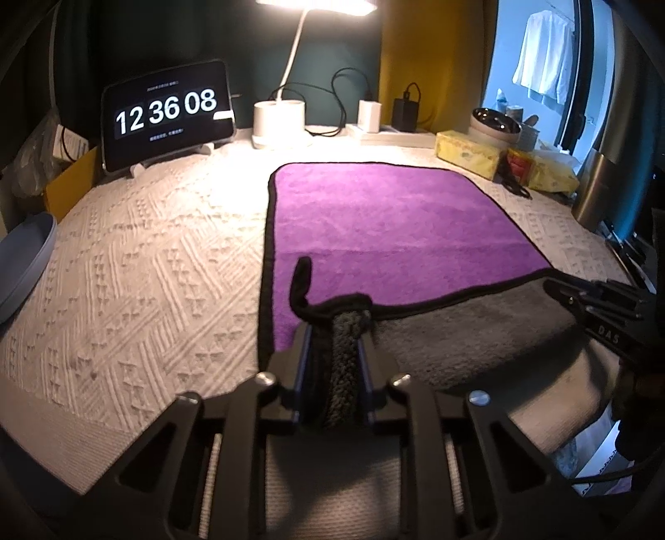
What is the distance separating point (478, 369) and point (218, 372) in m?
0.144

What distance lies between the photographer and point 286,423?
0.064 metres

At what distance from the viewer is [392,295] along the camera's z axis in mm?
170

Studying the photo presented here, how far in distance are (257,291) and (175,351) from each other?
0.231ft

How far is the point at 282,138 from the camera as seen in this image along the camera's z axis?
392mm

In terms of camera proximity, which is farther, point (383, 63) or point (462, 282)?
point (383, 63)

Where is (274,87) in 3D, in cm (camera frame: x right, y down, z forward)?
(-10.9, -35.2, 39.5)

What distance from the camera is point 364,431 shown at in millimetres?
109

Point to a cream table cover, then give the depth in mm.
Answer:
(158, 249), 191 mm

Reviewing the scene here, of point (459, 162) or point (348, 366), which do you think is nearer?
point (348, 366)

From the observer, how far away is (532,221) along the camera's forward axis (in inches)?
11.10

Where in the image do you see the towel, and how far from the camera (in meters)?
[387,225], 0.231 meters

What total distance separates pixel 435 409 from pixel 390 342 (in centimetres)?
7.0

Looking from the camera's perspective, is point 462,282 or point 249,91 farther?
point 249,91

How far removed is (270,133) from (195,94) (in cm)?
16.9

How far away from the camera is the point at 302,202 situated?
0.250m

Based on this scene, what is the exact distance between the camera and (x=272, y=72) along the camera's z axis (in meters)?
0.370

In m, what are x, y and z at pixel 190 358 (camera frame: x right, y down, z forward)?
(-0.083, 0.053, 0.128)

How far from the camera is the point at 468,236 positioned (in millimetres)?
229
